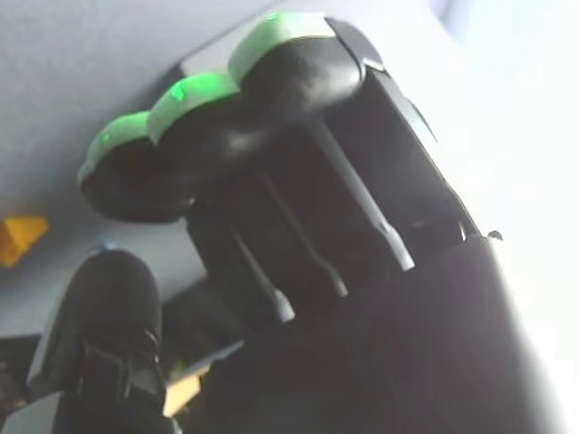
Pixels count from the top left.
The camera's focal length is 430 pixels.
The depth at the surface at (22, 94) is 0.214 metres.
Weighing the surface at (44, 271) against the surface at (543, 14) for camera distance, the nearer is the surface at (543, 14).
The photo places the surface at (24, 99) at a depth of 0.217 metres.
